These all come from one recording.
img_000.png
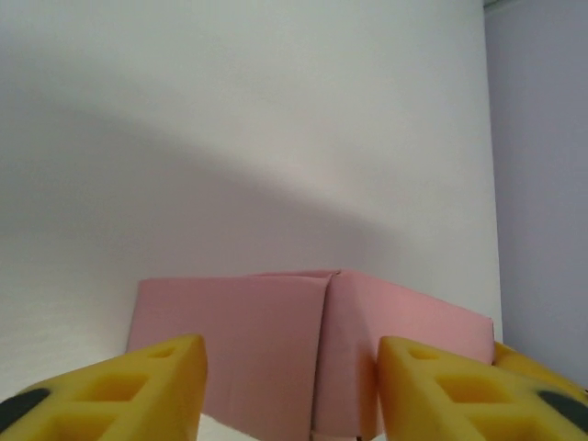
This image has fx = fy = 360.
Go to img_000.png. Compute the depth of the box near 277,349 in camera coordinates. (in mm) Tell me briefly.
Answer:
Maybe 102 mm.
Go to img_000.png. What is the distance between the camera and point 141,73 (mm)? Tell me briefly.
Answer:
Somewhere near 158 mm.
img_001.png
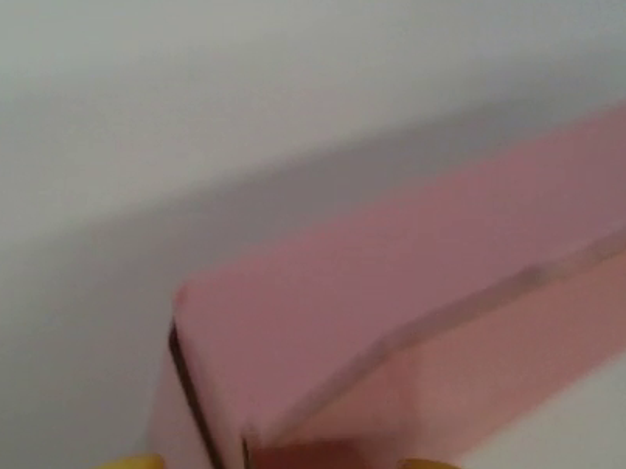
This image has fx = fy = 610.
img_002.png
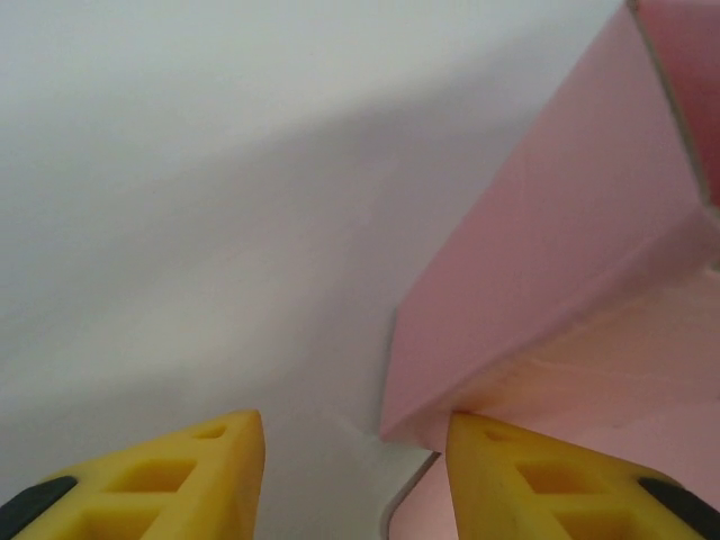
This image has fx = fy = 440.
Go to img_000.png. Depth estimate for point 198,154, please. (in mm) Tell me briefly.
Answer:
Around 177 mm.
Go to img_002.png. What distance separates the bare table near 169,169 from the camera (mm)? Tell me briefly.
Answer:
140 mm from the camera.
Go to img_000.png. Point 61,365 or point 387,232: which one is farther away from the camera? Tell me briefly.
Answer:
Probably point 387,232.
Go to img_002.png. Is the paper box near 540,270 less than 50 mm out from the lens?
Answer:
No.
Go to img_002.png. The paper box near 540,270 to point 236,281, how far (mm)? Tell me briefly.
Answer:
Approximately 92 mm.
